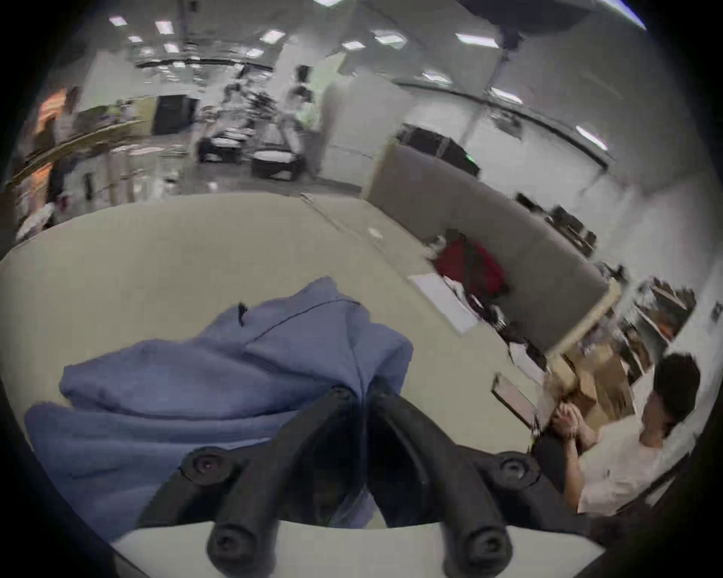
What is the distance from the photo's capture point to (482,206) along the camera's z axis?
649 mm

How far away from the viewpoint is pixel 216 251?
0.406m

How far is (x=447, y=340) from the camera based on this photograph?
0.462 meters

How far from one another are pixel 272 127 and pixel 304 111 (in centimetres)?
63.5

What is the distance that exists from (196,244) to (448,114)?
7.689 m

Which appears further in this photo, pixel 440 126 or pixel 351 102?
pixel 440 126

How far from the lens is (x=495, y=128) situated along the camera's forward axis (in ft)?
14.504

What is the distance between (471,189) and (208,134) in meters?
3.456

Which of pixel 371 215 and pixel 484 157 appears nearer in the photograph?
pixel 371 215

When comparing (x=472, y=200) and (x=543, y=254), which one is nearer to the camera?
(x=543, y=254)

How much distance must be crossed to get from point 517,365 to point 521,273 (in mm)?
314

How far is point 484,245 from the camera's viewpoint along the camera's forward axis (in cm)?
67.6

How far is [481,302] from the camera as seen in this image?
22.88 inches

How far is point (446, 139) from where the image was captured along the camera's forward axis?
2995 mm

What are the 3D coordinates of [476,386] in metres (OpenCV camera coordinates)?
(0.244, 0.206, 0.385)

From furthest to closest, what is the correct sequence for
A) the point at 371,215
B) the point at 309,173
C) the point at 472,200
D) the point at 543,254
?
the point at 309,173, the point at 371,215, the point at 472,200, the point at 543,254

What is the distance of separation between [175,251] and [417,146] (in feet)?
14.341

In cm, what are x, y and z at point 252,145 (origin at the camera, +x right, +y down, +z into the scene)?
(-177.8, -234.0, 266.5)

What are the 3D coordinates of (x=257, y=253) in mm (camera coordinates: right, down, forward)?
(-243, -84, 453)

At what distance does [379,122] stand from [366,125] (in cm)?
20.5

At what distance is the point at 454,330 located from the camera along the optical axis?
0.500 m

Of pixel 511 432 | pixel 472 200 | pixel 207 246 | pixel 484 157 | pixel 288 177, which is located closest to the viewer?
pixel 511 432

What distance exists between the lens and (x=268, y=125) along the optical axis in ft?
7.710
